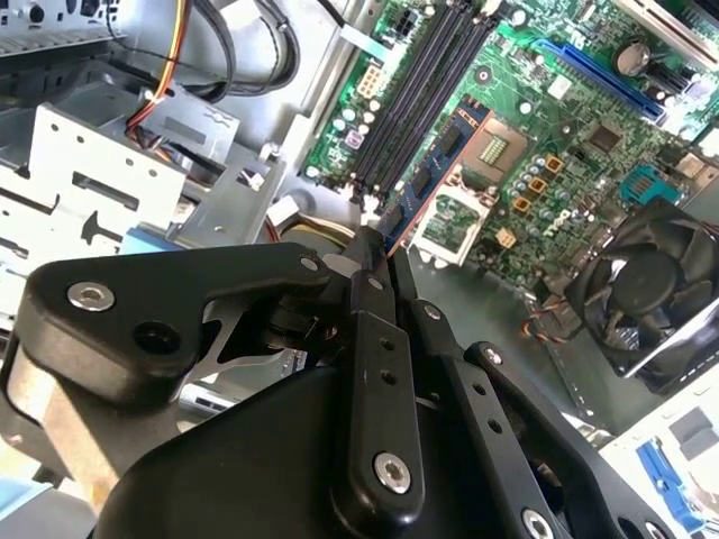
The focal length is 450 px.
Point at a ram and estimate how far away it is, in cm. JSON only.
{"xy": [434, 168], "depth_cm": 14.4}
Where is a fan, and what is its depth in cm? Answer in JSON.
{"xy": [652, 291], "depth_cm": 26.9}
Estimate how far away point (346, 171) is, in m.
0.339
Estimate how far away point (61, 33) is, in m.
0.234
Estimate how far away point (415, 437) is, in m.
0.070
